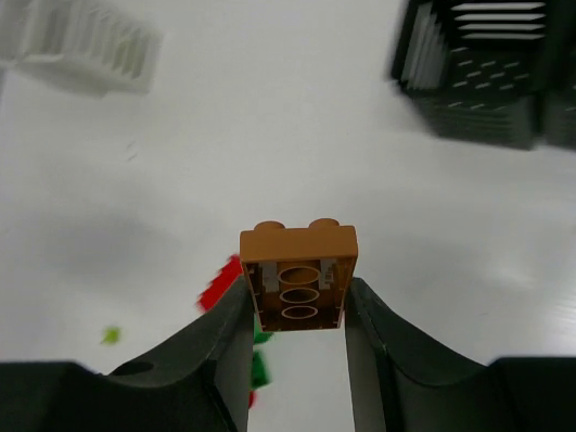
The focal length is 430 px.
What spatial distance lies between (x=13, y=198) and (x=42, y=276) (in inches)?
5.77

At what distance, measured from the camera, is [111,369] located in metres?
0.494

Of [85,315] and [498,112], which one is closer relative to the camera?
[498,112]

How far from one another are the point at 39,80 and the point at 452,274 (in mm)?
649

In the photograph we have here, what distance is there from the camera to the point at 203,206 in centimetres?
45.3

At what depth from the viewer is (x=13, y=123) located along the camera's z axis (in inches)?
26.60

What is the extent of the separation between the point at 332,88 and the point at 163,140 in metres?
0.215

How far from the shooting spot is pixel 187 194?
1.535 ft

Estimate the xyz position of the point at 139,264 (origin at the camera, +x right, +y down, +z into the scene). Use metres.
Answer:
(-0.169, 0.055, 0.492)

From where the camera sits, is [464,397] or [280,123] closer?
[464,397]

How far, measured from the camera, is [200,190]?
459mm

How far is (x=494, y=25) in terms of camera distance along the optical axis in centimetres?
29.2

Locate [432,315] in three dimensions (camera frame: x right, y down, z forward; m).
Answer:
(0.110, 0.076, 0.319)

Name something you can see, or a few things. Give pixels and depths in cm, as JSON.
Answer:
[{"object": "brown brick", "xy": [298, 276], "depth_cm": 12.8}]

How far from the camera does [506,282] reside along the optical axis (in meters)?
0.296

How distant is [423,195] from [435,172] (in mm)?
21

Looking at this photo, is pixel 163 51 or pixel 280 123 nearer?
pixel 280 123

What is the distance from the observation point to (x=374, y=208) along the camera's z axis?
1.165 ft
